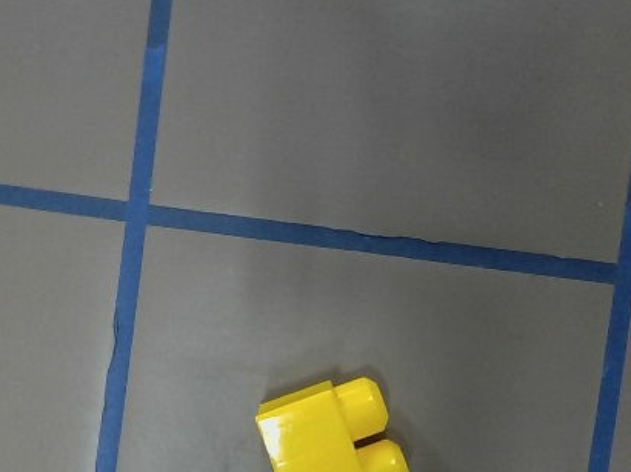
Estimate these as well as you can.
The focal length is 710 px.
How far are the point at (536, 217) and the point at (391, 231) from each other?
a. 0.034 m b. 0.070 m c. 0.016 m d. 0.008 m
b. 0.070 m

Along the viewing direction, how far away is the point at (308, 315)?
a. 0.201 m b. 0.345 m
b. 0.345 m

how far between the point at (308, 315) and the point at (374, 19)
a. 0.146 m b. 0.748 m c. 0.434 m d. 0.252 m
a. 0.146 m

